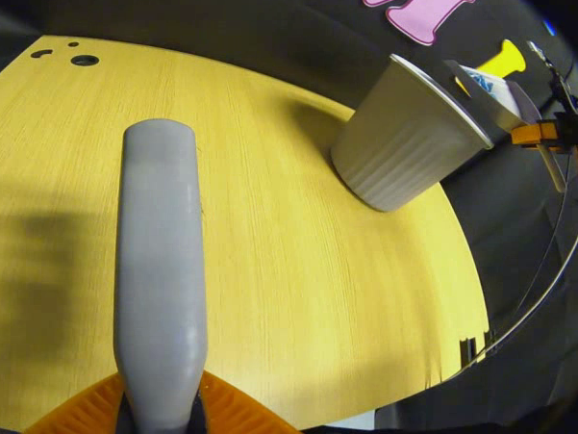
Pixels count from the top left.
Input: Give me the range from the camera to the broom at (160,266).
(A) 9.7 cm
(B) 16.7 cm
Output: (A) 9.7 cm
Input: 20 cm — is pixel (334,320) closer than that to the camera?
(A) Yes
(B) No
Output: (B) No
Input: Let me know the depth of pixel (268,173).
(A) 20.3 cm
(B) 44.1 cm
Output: (B) 44.1 cm
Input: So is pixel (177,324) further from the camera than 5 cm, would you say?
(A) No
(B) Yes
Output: (B) Yes
